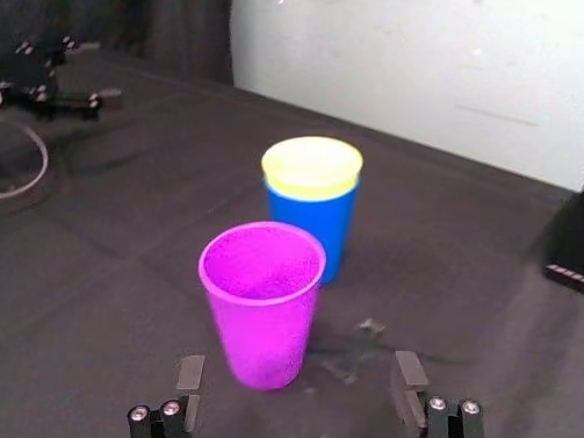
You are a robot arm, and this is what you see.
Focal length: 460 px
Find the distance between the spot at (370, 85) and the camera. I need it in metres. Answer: ~0.844 metres
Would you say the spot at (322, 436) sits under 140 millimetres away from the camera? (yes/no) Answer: No
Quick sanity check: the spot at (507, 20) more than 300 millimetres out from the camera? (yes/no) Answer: Yes
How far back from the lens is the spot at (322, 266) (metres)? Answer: ~0.229 metres
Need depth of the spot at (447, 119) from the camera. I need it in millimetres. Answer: ~774 millimetres
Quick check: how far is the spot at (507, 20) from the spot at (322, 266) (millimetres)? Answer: ~592 millimetres
